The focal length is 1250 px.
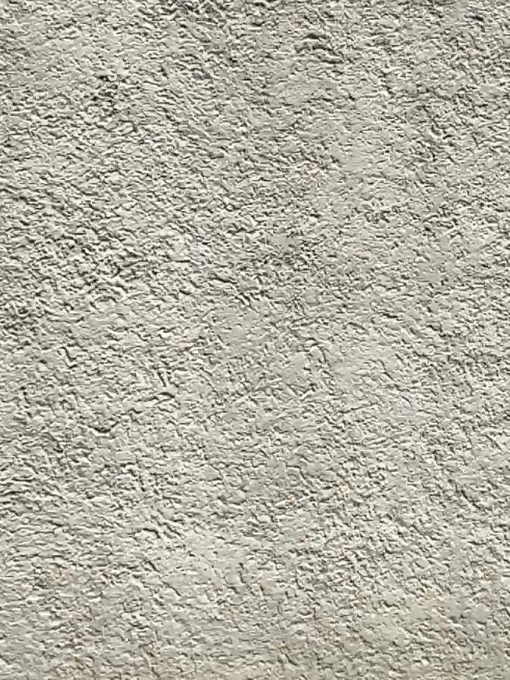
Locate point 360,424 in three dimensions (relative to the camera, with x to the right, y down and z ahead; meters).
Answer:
(0.22, 0.18, 2.72)

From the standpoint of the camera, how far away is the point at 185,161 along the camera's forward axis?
8.26ft

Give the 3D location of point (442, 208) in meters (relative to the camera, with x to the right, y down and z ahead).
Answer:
(0.41, -0.29, 2.72)

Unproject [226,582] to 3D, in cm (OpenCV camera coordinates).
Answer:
(-6, 50, 267)

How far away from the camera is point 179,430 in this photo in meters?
2.59

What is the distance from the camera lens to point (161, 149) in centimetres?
250

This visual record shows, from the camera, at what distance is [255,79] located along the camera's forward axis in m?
2.54

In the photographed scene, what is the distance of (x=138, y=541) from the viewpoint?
259 centimetres

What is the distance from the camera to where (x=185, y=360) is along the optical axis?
257cm

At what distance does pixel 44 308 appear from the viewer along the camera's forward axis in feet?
8.09

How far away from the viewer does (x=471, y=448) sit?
2.81m

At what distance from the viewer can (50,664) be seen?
256 centimetres
